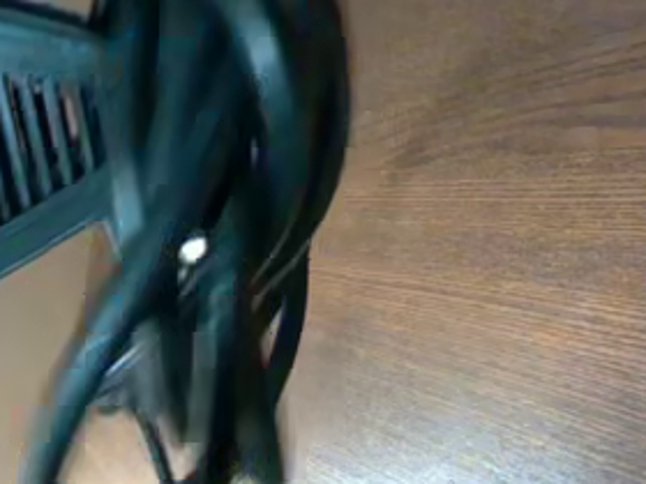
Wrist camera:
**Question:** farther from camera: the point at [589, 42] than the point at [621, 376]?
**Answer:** Yes

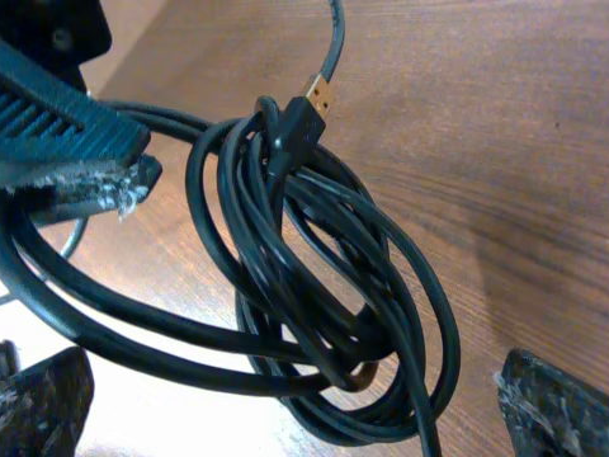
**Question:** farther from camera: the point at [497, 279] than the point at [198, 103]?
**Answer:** No

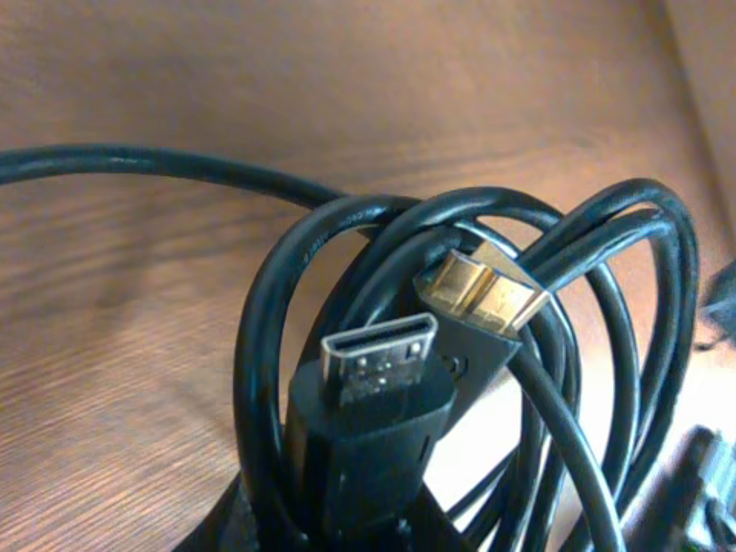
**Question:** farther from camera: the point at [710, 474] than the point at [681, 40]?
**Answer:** No

